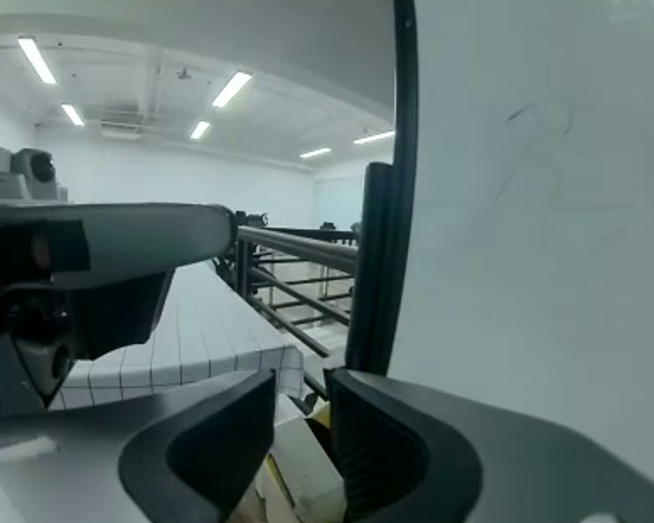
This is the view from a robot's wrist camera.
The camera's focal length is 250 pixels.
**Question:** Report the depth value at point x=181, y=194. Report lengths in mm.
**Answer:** Approximately 5097 millimeters.

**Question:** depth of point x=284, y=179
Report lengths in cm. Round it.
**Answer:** Roughly 559 centimeters.

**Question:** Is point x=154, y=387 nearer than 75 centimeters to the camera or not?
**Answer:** yes

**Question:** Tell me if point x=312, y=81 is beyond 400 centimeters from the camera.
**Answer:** no

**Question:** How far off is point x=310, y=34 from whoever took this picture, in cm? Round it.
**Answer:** Approximately 151 centimeters.

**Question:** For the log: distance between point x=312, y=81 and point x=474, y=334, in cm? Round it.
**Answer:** Best guess: 218 centimeters.

